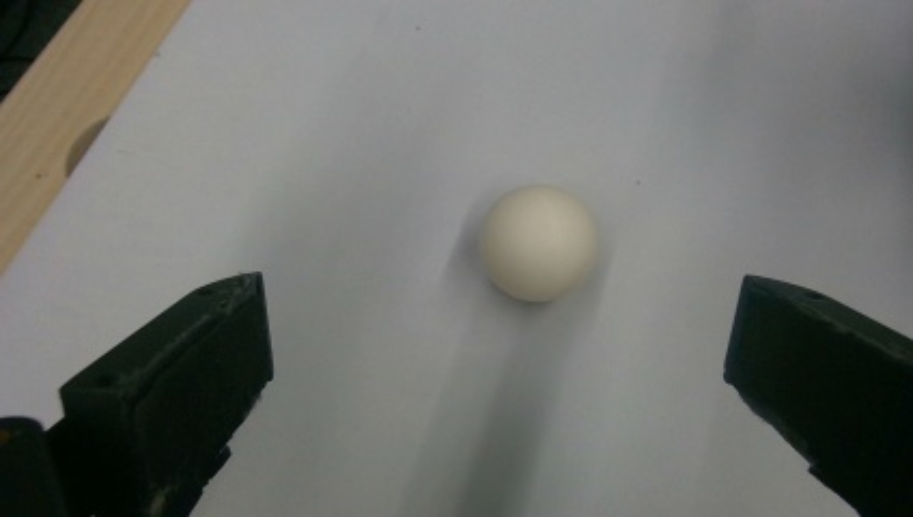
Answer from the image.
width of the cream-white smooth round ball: 39 mm.
